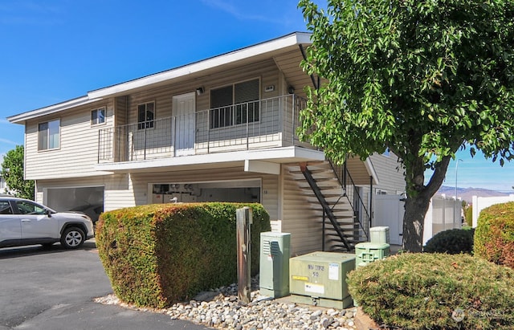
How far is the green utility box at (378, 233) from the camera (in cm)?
622.7
